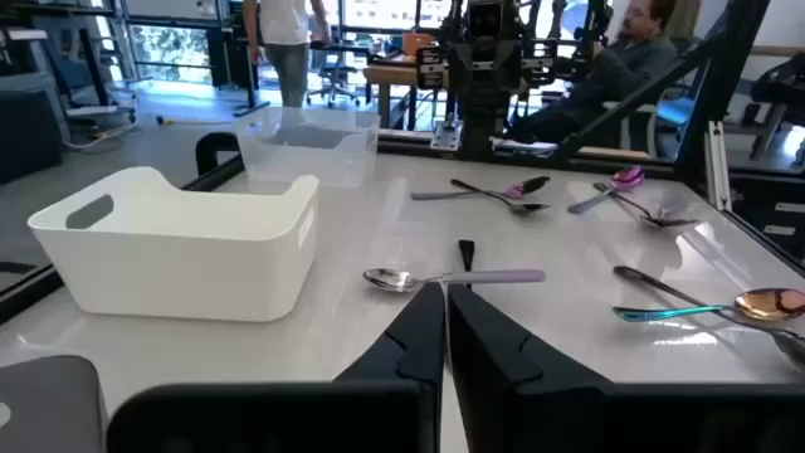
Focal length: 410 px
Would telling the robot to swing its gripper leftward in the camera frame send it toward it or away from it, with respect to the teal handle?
away from it
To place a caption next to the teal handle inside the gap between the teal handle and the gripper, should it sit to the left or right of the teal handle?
left
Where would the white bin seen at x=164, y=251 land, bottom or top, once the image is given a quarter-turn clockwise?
top
